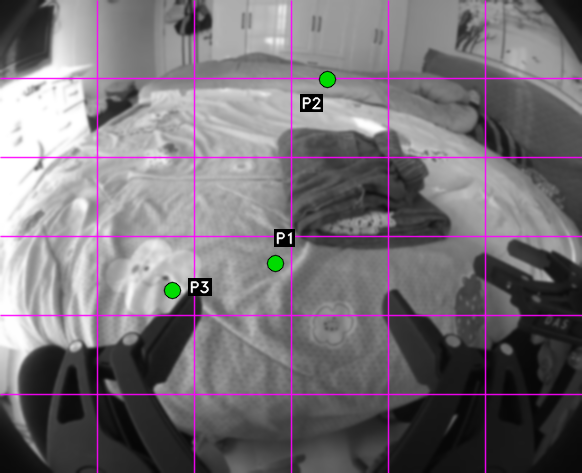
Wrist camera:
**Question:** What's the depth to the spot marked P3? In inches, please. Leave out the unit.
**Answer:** 6.2

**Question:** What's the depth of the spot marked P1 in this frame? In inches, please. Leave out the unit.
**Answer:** 7.2

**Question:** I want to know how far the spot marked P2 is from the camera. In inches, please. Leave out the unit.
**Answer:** 25.5

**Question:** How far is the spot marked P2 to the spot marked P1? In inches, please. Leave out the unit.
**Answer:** 29.1

